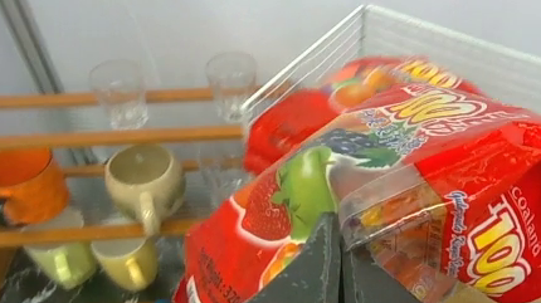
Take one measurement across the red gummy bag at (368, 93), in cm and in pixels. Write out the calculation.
Actual size ≈ 16.7 cm
Endpoints: (250, 137), (439, 68)
Size in the image = √((439 - 250)² + (137 - 68)²) = 201 px
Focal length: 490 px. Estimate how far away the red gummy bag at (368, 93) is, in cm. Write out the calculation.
Distance from the camera = focal length · actual size / size in the image = 490 · 16.7 / 201 = 40.7 cm
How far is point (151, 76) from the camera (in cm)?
79.0
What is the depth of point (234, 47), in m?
0.693
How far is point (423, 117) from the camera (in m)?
0.165
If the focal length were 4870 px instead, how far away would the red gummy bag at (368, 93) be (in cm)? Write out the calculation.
Distance from the camera = focal length · actual size / size in the image = 4870 · 16.7 / 201 = 404.6 cm
